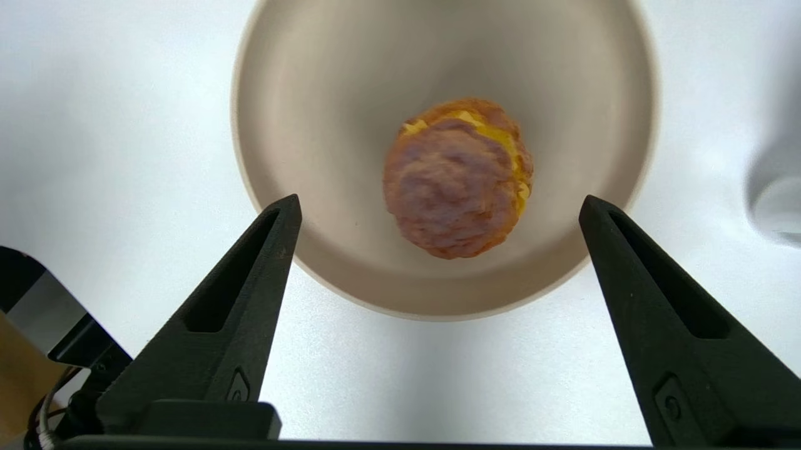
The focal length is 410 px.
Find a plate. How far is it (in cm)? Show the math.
Pixel: (300, 94)
Edge pixels: (239, 160), (646, 160)
Size in the image = 646 - 239 = 407 px
Actual size ≈ 21.6 cm
Depth = focal length · actual size / size in the image = 410 · 21.6 / 407 = 21.8 cm
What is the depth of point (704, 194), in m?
0.241
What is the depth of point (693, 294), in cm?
9.0
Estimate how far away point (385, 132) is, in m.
0.243
